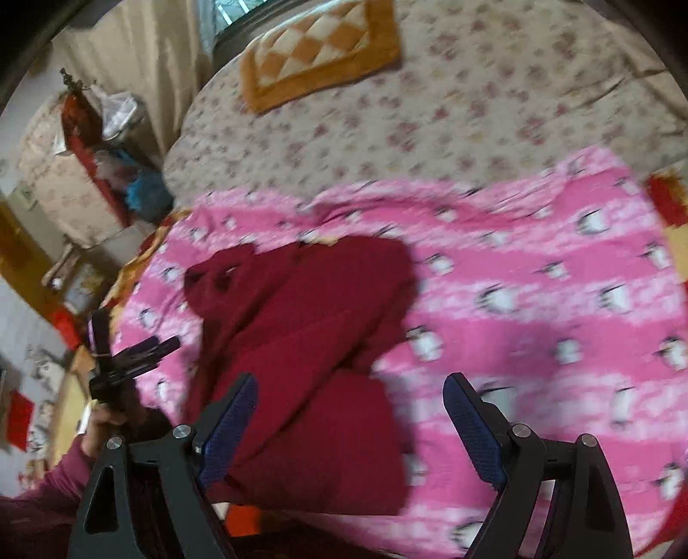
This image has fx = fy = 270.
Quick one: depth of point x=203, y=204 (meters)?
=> 0.700 meters
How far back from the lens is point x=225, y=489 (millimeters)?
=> 280 millimeters
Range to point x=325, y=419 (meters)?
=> 0.269 meters
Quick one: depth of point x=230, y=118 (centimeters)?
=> 55.6 centimeters
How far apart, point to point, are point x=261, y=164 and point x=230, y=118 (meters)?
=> 0.187 meters
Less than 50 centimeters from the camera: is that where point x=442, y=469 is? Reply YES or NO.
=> YES
